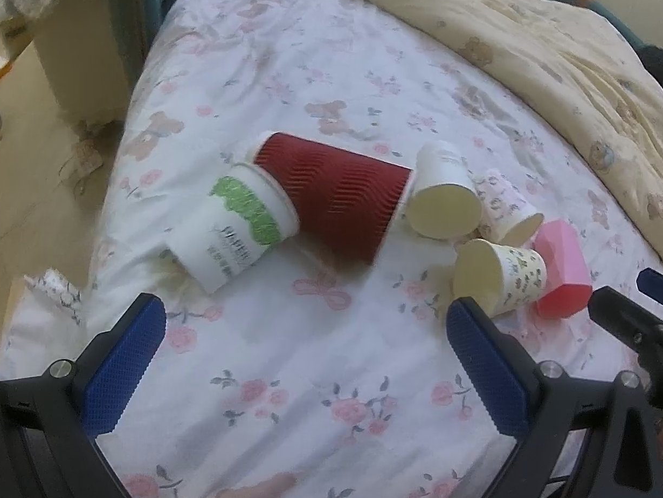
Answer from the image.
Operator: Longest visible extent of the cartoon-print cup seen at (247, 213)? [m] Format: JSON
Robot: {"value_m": 0.08}
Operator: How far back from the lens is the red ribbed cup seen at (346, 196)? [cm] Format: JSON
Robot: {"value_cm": 23}
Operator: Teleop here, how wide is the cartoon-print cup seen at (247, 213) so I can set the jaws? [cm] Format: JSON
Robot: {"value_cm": 6}
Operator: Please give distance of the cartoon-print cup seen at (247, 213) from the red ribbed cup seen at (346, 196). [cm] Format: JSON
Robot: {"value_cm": 7}
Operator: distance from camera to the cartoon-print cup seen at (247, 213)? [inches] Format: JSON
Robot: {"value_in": 9}
